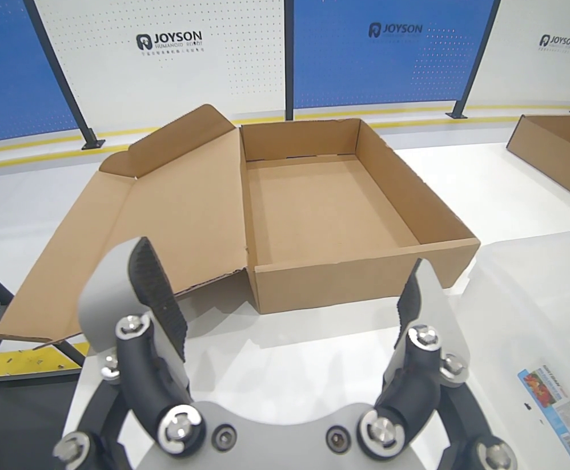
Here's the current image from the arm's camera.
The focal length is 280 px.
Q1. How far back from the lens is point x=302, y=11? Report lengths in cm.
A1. Somewhere near 149.8 cm.

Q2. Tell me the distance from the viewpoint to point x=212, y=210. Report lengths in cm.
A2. The camera is 30.5 cm from point x=212, y=210.

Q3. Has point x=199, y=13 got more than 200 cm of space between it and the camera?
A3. no

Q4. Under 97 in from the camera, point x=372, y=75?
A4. yes

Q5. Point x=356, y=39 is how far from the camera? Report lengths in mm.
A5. It's about 1677 mm away.

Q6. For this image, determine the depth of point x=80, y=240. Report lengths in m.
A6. That's 0.332 m.

